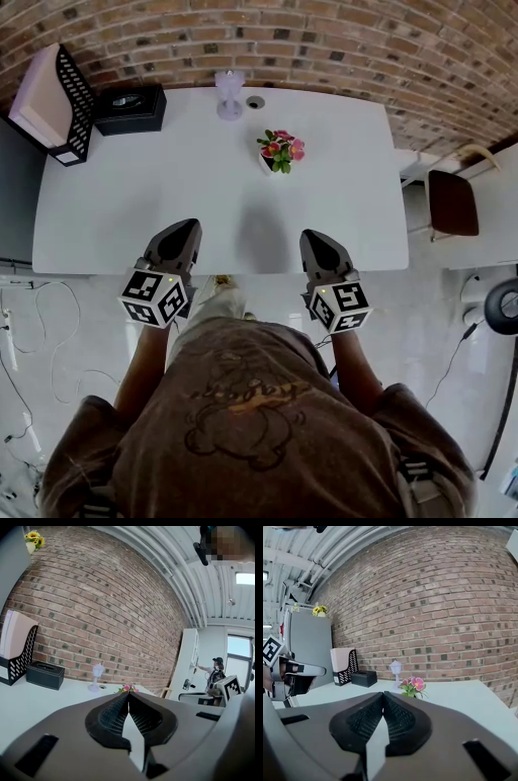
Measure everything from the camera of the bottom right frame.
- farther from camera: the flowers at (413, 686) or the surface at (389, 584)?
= surface at (389, 584)
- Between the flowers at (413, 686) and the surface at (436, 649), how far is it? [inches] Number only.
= 14.8
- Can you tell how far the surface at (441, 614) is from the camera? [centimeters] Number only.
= 51.1
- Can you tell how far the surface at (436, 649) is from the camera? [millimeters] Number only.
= 555
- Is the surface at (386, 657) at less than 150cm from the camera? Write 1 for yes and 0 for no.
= 1
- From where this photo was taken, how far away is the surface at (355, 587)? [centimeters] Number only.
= 79.0
